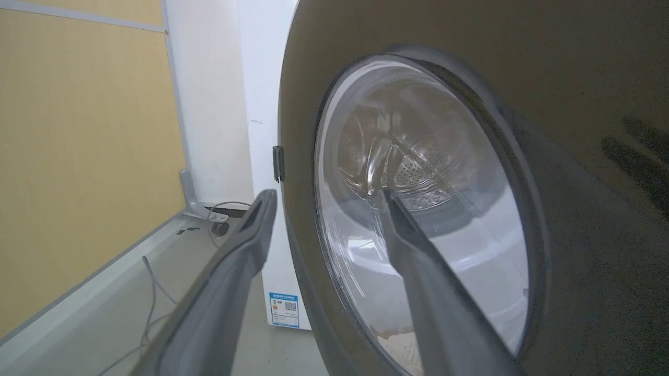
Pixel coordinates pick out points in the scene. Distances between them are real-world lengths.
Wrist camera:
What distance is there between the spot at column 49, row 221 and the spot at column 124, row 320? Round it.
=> Around 13 in.
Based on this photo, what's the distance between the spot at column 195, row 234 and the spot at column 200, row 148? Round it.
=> Somewhere around 14 in.
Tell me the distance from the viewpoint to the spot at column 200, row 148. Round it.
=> I'd say 42 in.
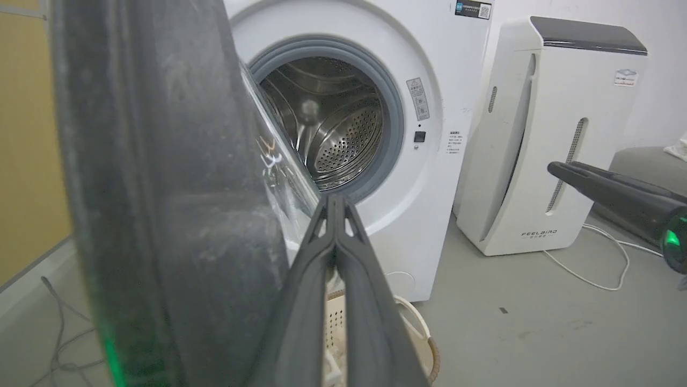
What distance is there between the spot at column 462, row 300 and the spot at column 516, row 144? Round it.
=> Around 19 in.
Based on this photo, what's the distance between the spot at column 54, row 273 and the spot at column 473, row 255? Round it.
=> Somewhere around 56 in.
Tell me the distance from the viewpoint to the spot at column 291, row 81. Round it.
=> I'd say 31 in.
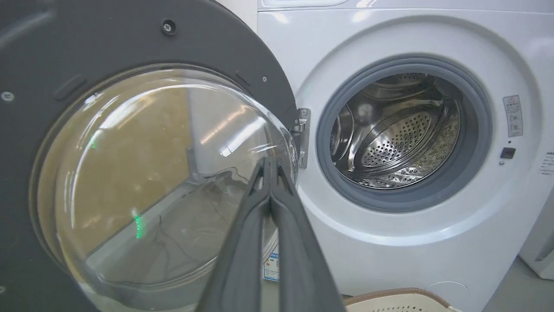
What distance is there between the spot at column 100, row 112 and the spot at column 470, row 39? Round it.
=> Around 21 in.
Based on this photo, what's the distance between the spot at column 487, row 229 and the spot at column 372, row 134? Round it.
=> Somewhere around 17 in.
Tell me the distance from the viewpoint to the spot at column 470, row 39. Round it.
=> I'd say 13 in.
